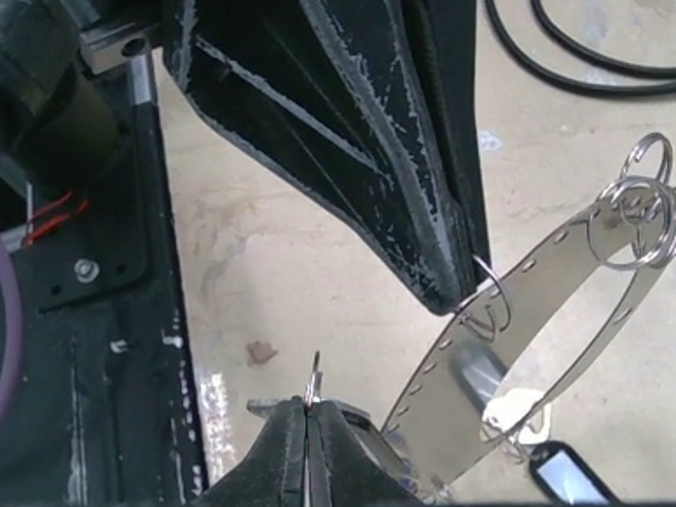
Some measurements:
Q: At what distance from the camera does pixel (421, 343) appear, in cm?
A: 36.6 centimeters.
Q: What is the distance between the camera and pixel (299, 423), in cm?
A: 12.2 centimeters.
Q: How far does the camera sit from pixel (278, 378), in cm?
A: 37.7 centimeters.
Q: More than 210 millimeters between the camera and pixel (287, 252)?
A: Yes.
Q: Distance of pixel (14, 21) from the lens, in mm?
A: 344 millimeters.
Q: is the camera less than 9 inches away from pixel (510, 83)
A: No.
